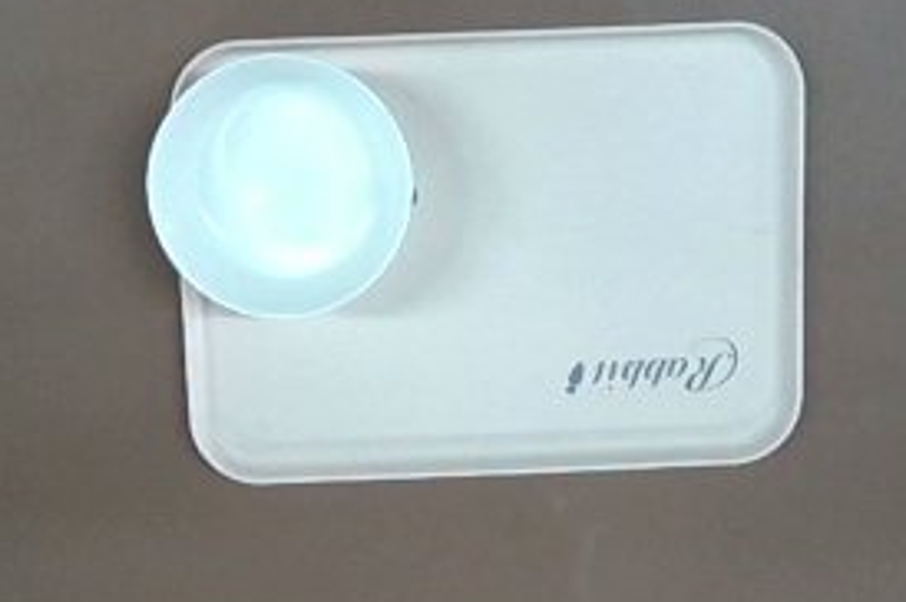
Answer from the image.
Q: The white bowl near (279, 180) — depth?
A: Roughly 61.1 cm.
Q: width check, the white bowl near (279, 180) vs 8 cm: is it wider
(yes/no)
A: Yes.
